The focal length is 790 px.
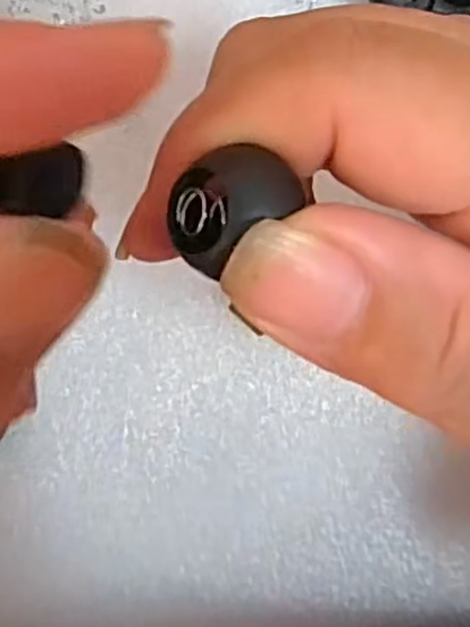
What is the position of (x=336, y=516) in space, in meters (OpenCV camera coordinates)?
(0.028, 0.054, 0.238)

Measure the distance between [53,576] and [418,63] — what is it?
7.55 inches

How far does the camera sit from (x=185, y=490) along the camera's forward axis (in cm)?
23.9

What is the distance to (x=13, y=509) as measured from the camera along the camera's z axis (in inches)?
9.36

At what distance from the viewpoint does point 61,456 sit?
0.239 m

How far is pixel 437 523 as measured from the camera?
0.779 feet

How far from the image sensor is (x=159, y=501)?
24.0 cm

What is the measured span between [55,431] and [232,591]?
0.066 metres

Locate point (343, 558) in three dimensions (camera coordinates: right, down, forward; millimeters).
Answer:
(30, 66, 240)

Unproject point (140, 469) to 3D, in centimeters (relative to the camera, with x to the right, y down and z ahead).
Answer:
(-2.7, 4.2, 24.0)

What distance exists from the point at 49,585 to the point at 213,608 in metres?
0.046

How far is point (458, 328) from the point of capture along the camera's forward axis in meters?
0.100

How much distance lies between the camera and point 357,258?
0.323ft

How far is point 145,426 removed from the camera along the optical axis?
239 millimetres

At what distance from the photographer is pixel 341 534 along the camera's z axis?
0.239 meters
